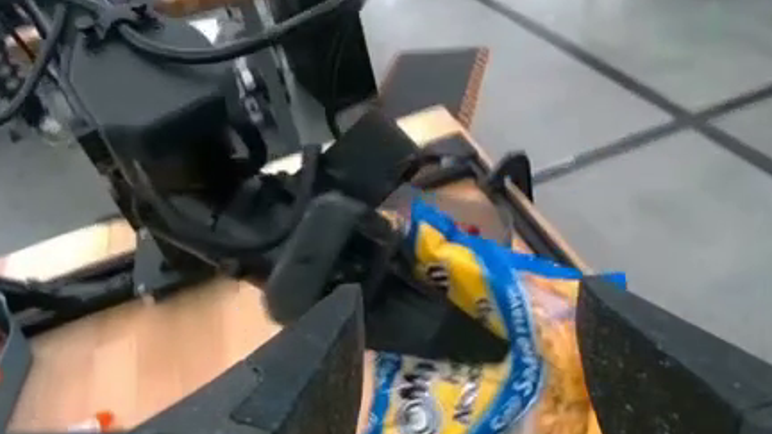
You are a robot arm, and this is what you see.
**Question:** depth of the packet at (520, 384)
Use centimeters. Just the number.
**Answer:** 26.8

**Question:** How far must the arm move sideways so the gripper is aligned with the packet at (520, 384), in centimeters?
**Answer:** right: 4.1

**Question:** Please tell me how far I should go up or down in the gripper's frame to center on the packet at (520, 384). Use centimeters.
**Answer:** down: 11.2

